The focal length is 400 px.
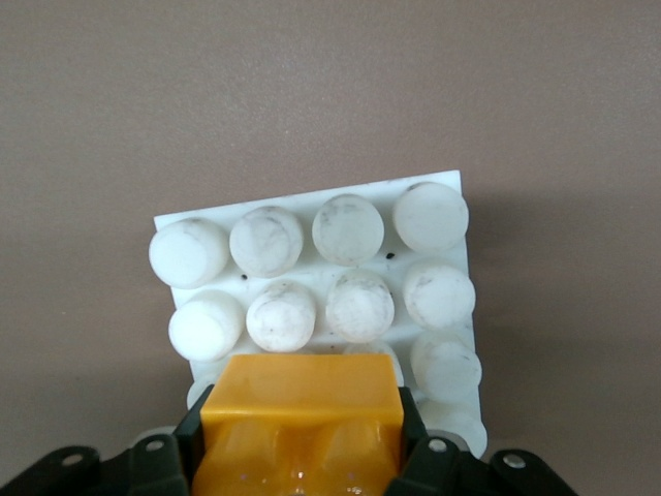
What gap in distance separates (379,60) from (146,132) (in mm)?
100

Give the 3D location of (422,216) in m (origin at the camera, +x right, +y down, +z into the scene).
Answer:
(0.033, -0.014, 0.150)

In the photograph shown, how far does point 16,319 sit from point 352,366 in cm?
16.1

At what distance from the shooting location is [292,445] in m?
0.118

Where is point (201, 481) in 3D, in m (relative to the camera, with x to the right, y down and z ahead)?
(-0.035, 0.061, 0.107)

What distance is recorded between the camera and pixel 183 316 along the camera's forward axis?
0.162m

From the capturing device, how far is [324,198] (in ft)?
0.554

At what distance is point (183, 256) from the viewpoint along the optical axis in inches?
6.12

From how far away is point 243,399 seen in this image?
0.415ft

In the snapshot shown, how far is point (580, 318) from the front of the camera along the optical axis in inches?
7.10

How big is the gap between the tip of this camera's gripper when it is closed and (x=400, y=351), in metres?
0.046

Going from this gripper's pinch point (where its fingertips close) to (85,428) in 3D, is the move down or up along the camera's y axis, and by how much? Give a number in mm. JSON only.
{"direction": "down", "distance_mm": 26}

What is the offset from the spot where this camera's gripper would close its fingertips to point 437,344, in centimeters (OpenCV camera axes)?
(5.3, -2.4, 0.1)

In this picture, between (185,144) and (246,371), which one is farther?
(185,144)

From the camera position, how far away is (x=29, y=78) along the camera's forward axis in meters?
0.162

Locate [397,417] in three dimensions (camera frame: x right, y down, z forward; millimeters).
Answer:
(19, 51, 122)

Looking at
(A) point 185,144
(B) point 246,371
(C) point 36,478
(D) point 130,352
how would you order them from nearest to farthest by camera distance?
(C) point 36,478
(B) point 246,371
(A) point 185,144
(D) point 130,352

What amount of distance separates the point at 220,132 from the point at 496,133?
11.4 cm

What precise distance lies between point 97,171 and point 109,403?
0.112 meters

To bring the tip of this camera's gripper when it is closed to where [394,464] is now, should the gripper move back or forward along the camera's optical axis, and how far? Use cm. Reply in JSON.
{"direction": "back", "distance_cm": 5.0}

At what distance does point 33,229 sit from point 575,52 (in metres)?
0.240

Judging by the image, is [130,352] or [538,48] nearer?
[538,48]

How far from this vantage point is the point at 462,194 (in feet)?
0.555

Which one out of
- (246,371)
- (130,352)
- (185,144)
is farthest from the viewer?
(130,352)

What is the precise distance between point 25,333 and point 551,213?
246 millimetres

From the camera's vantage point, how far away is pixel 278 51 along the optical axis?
0.519 ft
